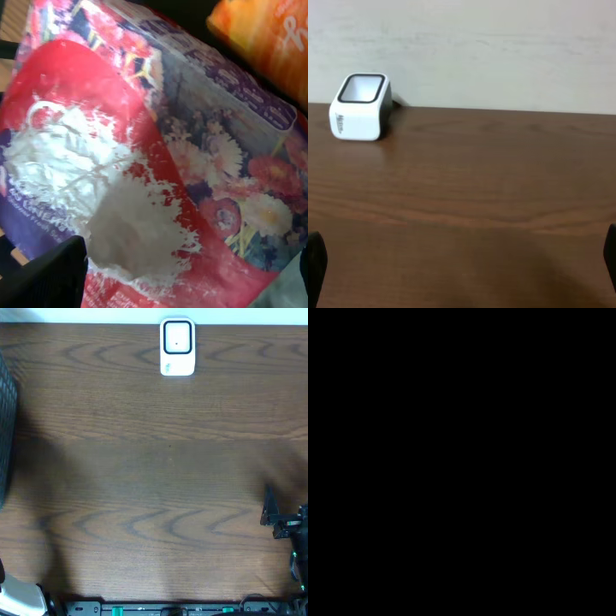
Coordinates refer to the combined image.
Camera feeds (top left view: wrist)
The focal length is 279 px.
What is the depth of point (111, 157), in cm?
10.2
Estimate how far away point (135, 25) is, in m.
0.094
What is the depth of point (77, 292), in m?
0.093
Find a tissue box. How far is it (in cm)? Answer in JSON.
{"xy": [172, 154], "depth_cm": 9.6}
